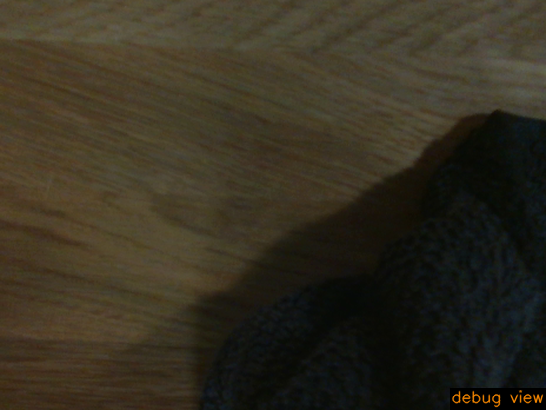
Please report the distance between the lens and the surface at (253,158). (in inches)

9.6 inches.

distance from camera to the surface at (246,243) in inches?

9.4 inches.

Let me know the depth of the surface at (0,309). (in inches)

9.3 inches.

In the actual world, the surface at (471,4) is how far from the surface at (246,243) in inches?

4.4 inches.

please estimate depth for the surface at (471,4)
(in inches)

9.8 inches.

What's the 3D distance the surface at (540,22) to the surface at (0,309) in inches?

8.1 inches.

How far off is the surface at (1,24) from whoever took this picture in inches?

9.8 inches.

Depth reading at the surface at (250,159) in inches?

9.6 inches.

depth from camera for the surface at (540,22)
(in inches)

9.8 inches.

